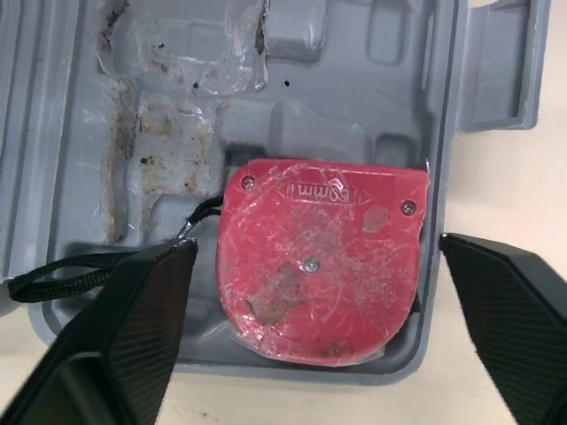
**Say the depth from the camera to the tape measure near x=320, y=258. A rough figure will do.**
10 centimeters

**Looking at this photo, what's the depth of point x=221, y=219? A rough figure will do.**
10 centimeters

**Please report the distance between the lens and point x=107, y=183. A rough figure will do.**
11 centimeters

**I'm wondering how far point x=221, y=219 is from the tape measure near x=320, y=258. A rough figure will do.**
3 centimeters

